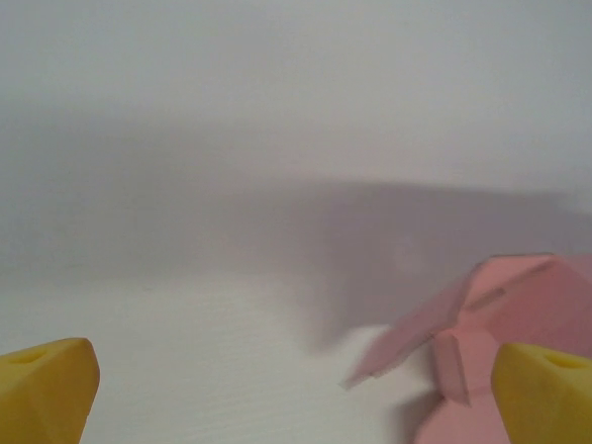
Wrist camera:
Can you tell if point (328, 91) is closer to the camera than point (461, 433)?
No.
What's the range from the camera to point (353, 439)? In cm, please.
22.9 centimetres.
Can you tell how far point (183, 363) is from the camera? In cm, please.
21.3 centimetres.
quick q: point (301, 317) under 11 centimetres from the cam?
No.
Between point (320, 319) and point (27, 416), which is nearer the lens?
Point (27, 416).
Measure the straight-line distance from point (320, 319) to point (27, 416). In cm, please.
18.7 centimetres.
